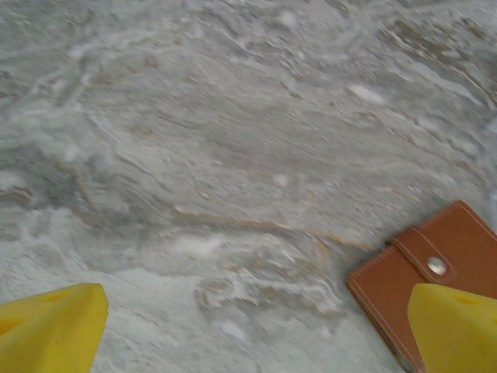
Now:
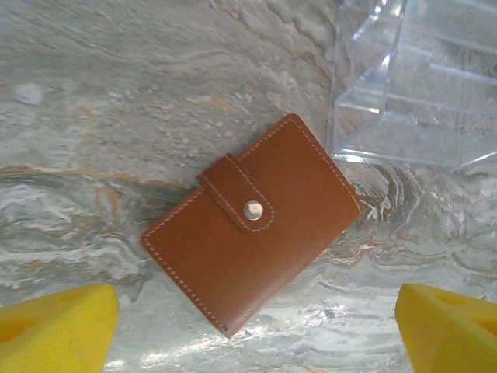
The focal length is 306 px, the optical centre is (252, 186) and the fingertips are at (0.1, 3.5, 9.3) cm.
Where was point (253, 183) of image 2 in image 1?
[434, 246]
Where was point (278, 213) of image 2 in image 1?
[455, 268]
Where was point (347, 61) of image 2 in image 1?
[496, 167]
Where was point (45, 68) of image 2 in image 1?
[290, 167]
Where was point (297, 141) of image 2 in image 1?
[465, 220]
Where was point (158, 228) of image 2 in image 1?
[363, 273]
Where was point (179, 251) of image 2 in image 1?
[379, 291]
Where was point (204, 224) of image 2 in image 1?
[397, 273]
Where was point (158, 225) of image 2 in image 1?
[363, 270]
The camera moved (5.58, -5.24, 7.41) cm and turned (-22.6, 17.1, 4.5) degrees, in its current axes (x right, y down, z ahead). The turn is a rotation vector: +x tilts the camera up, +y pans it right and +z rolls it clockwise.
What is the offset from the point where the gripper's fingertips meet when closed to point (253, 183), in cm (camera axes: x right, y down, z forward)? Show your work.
In image 1: (434, 246)
Lens distortion: small
With the camera's turn undone = (434, 246) rotated by (22.6, -17.1, -4.5) degrees = (326, 113)
Parallax in x = 326 − 253 = 73 px
Pixels from centre = 326 − 252 = 74 px
Depth = (focal length × move right − pixels from centre × move ahead) / parallax = (306 × 5.58 − 74 × 7.41) / 73 = (1707.48 − 548.34) / 73 = 1159.14 / 73 = 15.9 cm
Right of the camera = (x − centre x) × depth / focal length = (253 − 252) × 15.9 / 306 = 0.1 cm
Down from the camera = (y − centre y) × depth / focal length = (183 − 186) × 15.9 / 306 = -0.2 cm
Offset = (right, down, depth) − fingertips = (0.1, -0.2, 15.9) − (0.1, 3.5, 9.3) = (0.0, -3.7, 6.6) cm
Between the fingers? no
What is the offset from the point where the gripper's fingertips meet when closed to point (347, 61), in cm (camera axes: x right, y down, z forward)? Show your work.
In image 1: (496, 167)
Lens distortion: small, but the shift is too small to rely on once the turn is undone
Estimated depth ≈ 19.3 cm
Right of the camera ≈ 6.1 cm
Down from the camera ≈ -8.0 cm
Offset = (right, down, depth) − fingertips = (6.1, -8.0, 19.3) − (0.1, 3.5, 9.3) = (6.0, -11.5, 10.0) cm
Between the fingers? no
